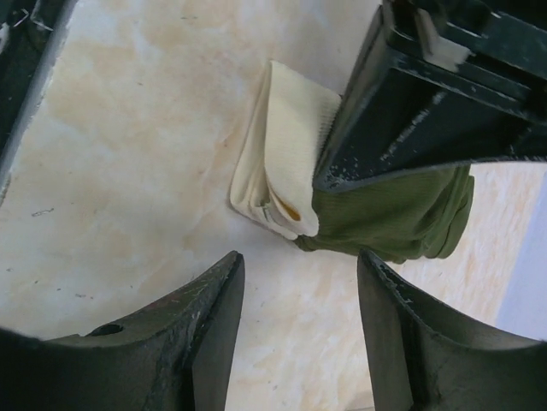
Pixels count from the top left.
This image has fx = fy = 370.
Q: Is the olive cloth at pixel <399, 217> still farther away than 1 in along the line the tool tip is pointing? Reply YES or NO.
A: YES.
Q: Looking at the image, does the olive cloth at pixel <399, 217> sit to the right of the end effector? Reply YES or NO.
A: YES.
